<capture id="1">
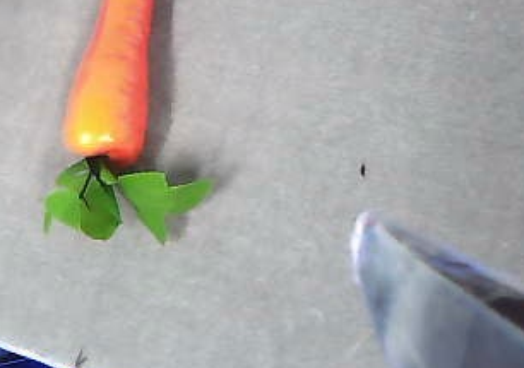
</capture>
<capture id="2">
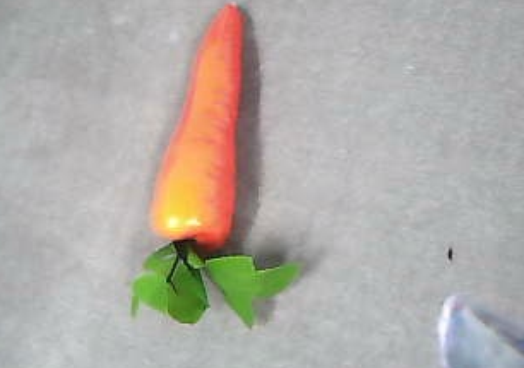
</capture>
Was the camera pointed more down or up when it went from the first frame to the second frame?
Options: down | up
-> up
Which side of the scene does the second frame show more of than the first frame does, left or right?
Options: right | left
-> left
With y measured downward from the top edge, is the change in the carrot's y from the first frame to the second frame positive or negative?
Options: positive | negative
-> positive
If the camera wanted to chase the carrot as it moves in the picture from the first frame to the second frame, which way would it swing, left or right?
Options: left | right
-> right
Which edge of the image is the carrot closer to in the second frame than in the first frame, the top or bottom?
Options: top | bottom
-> bottom
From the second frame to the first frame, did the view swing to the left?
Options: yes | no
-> no
